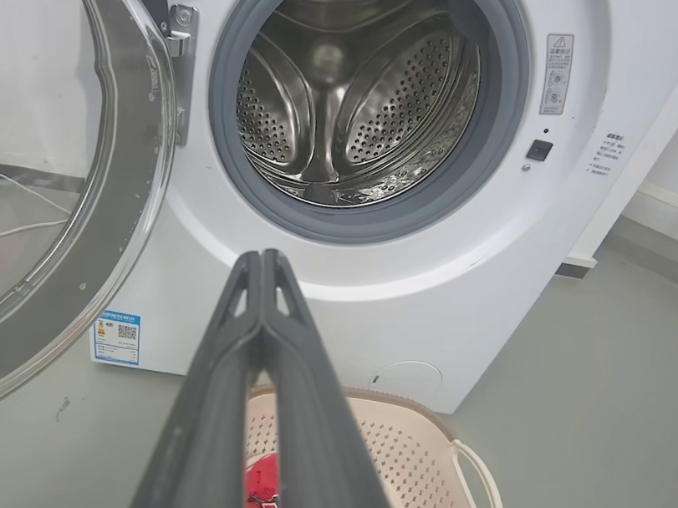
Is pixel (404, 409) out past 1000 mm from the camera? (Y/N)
N.

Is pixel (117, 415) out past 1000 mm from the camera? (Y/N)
N.

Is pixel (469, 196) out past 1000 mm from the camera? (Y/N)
N.

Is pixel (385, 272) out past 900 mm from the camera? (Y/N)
N.

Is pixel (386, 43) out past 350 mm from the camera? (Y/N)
Y.

